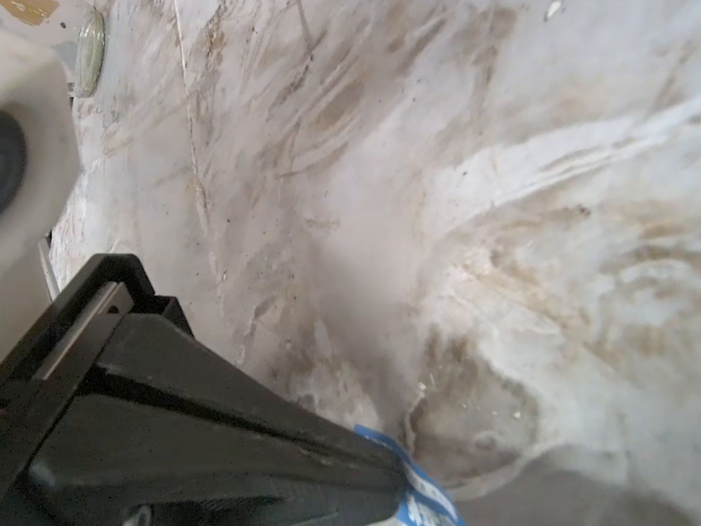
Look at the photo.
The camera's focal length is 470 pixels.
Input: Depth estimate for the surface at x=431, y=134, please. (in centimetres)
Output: Approx. 12.7 cm
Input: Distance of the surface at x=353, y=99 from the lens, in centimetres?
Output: Approx. 15.3 cm
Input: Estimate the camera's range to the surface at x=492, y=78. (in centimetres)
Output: Approx. 11.5 cm
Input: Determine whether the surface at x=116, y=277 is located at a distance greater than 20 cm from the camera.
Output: No
